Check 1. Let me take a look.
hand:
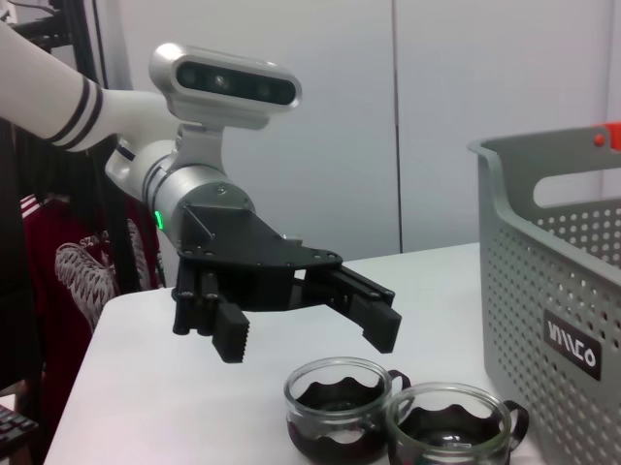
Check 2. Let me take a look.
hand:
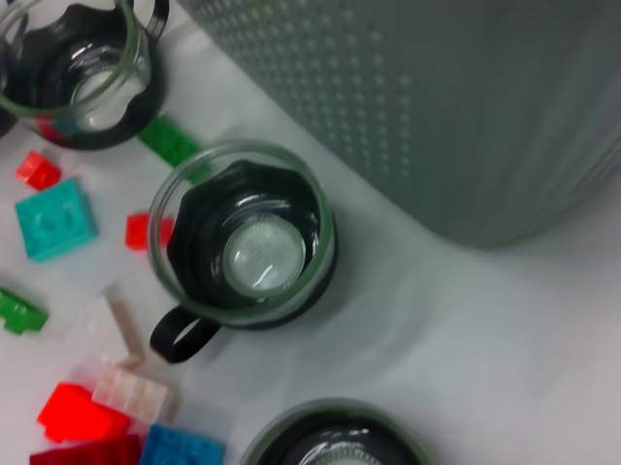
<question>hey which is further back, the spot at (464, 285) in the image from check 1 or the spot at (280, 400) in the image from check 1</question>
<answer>spot at (464, 285) in the image from check 1</answer>
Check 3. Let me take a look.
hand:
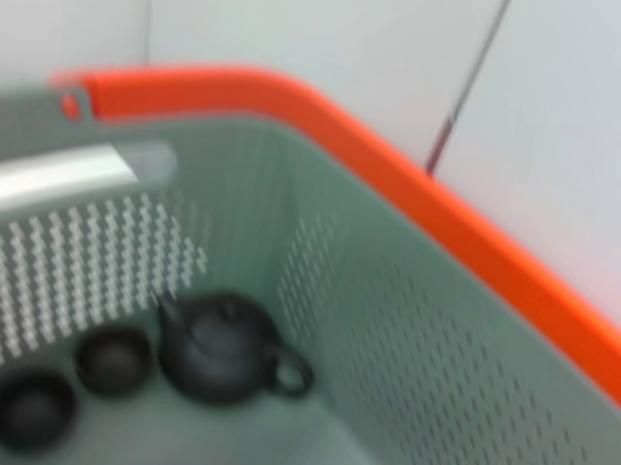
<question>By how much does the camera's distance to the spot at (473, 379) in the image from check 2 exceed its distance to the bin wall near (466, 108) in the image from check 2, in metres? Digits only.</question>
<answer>0.094</answer>
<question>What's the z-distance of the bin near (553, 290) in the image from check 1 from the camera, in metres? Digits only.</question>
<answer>0.337</answer>
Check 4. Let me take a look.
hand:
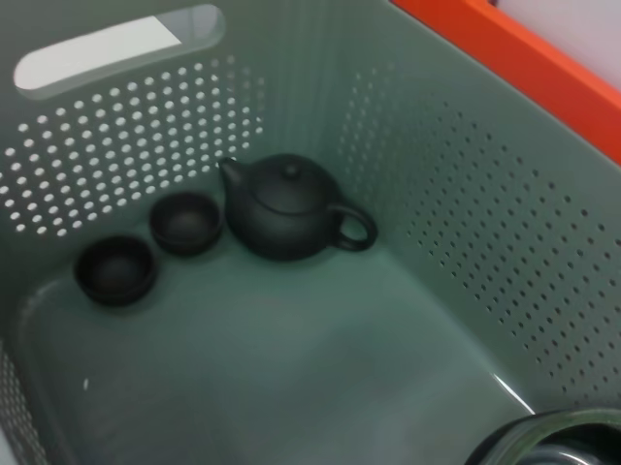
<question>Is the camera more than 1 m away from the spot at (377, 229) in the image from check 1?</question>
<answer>No</answer>
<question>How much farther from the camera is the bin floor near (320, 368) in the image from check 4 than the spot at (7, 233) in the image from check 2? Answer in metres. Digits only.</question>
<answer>0.058</answer>
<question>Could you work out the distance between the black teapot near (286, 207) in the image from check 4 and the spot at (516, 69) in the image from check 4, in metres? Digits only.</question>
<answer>0.161</answer>
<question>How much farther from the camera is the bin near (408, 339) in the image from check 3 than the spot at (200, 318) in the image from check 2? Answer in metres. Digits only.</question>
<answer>0.089</answer>
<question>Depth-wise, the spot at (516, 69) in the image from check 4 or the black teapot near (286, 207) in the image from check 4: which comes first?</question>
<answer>spot at (516, 69) in the image from check 4</answer>
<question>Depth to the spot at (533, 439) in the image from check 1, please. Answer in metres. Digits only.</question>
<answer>0.390</answer>
